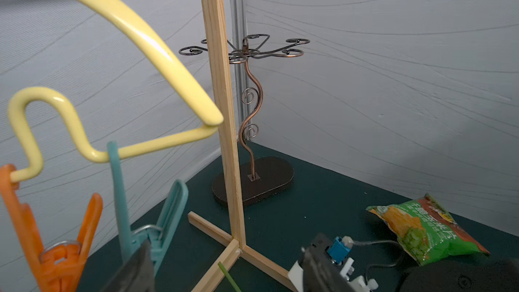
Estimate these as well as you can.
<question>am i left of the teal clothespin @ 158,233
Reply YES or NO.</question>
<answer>NO</answer>
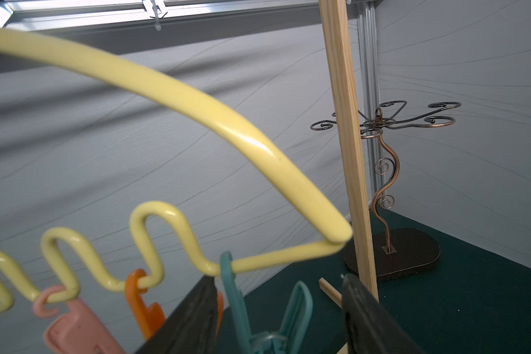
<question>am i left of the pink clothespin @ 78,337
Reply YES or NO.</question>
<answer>NO</answer>
